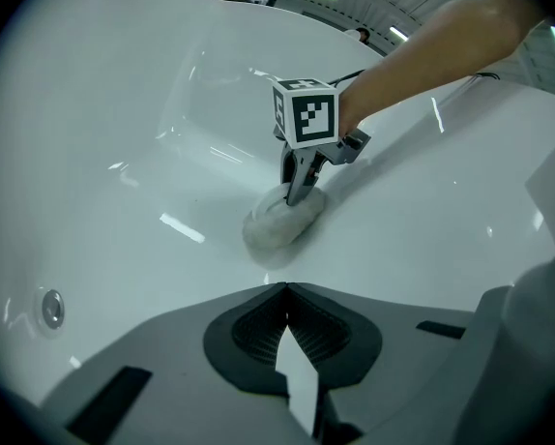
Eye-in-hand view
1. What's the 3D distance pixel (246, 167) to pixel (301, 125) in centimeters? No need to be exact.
Estimated: 28 centimeters.
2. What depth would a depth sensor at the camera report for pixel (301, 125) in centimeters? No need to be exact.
Maybe 15 centimeters.
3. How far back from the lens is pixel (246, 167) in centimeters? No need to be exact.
40 centimeters or so.
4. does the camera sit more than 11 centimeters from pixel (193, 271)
yes
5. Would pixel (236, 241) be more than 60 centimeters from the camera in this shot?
no
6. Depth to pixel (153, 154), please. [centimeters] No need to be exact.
I'd estimate 31 centimeters.
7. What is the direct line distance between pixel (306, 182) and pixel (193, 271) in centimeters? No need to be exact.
Approximately 25 centimeters.
